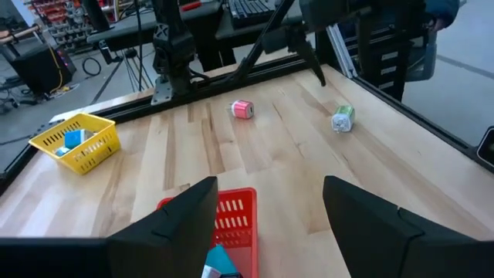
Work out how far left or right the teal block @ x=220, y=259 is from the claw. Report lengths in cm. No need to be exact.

Left by 4 cm.

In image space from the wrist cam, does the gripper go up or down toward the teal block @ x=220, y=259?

Down.

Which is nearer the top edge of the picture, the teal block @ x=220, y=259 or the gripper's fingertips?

The gripper's fingertips.

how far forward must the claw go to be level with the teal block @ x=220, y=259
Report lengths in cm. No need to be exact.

10 cm.

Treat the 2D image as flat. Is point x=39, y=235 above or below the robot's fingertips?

Below.

